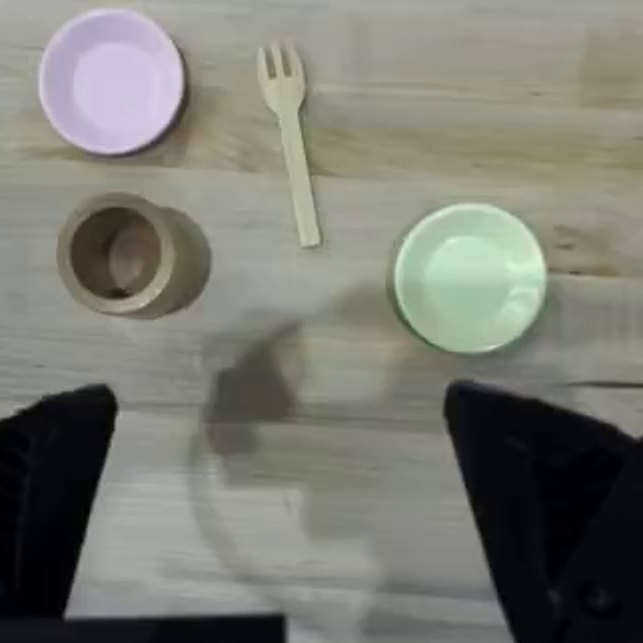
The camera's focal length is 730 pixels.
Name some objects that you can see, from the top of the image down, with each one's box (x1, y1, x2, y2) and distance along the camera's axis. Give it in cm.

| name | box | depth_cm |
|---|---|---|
| pink bowl | [38, 10, 186, 156] | 39.9 |
| wooden fork | [258, 42, 322, 248] | 39.8 |
| brown wooden cup | [58, 194, 210, 320] | 39.1 |
| light green bowl | [391, 204, 547, 353] | 39.2 |

